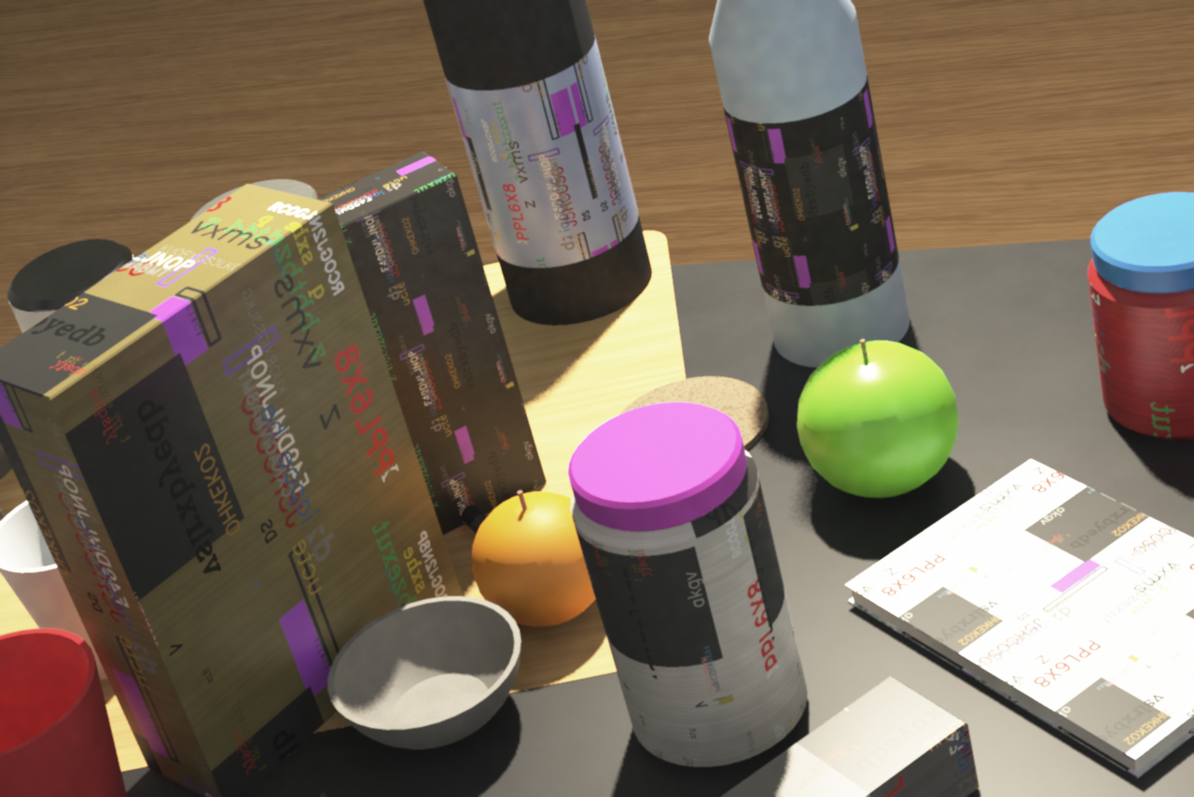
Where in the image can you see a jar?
(687, 583)

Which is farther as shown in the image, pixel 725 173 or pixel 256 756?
pixel 725 173

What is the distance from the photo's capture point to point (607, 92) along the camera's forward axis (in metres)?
1.25

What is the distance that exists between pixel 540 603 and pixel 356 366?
0.14 m

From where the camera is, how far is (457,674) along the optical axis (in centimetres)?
103.1

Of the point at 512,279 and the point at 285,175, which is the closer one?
the point at 512,279

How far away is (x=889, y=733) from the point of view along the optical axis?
88.5 centimetres

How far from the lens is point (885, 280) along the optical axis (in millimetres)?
1168

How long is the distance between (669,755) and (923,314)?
36.5 cm

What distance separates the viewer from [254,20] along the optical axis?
3.84 metres

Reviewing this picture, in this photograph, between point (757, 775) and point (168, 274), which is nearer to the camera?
point (757, 775)

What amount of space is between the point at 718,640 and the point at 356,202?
11.68 inches

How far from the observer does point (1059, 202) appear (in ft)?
8.85

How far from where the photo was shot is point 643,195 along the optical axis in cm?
296.4

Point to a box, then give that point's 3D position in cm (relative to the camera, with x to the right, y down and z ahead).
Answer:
(223, 481), at (-16.2, 3.6, 95.0)

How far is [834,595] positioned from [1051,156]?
6.174 feet

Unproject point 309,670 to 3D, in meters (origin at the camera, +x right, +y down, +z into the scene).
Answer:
(-0.133, 0.126, 1.013)

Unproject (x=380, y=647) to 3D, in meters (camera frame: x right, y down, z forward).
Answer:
(-0.102, 0.117, 1.031)

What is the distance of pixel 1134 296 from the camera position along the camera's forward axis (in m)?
1.02
